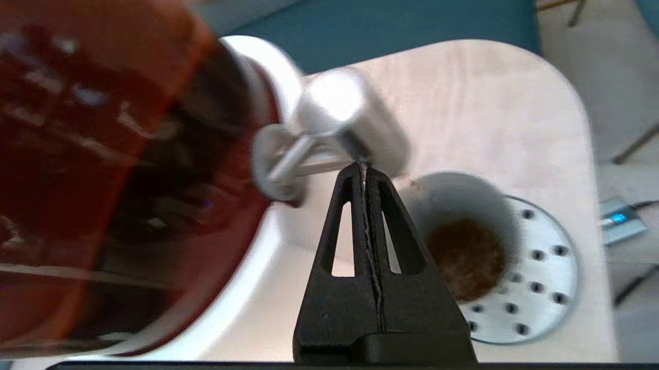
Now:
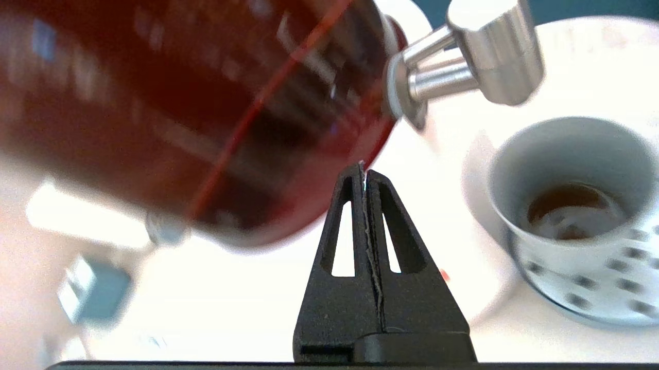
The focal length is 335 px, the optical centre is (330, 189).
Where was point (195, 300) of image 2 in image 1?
hidden
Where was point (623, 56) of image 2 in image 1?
[504, 83]
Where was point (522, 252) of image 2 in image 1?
hidden
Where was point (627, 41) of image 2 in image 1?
[506, 69]
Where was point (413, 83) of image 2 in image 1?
[289, 173]
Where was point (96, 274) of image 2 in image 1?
out of view
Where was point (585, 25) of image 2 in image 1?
[472, 51]
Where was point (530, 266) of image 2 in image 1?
hidden
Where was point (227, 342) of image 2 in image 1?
out of view
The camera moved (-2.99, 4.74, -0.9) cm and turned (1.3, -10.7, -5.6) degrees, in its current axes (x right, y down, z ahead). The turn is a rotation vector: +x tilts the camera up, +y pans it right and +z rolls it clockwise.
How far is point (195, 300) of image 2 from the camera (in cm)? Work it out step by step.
Same point in image 1: hidden, so can't triangulate
Depth by eye: about 60.3 cm
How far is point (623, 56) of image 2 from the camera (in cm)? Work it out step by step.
Same point in image 1: (504, 83)
Lens distortion: small
Without the rotation = (504, 83) rotated by (-1.3, 10.7, 5.6) degrees = (602, 101)
Shift in y = 101 - 56 = 45 px
Pixels from centre = 101 - 189 = -88 px
Depth = (focal length * move down - pixels from centre * move ahead) / shift = (335 * 4.74 - (-88) * (-0.9)) / 45 = (1587.9 - 79.2) / 45 = 1508.7 / 45 = 33.5 cm
